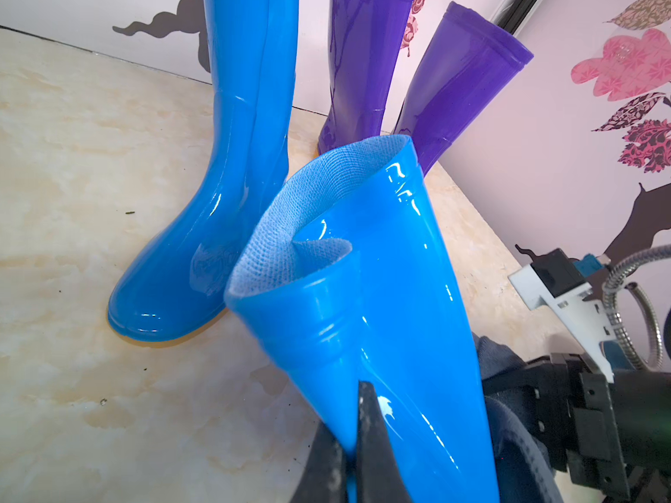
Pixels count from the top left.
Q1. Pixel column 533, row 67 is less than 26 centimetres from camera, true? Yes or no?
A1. no

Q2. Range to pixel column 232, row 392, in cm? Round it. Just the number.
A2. 24

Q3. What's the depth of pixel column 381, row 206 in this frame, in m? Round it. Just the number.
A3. 0.12

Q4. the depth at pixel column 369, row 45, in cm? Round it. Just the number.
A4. 30

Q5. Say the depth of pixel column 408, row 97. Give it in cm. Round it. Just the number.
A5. 43

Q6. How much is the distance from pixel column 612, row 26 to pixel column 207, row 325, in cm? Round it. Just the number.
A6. 83

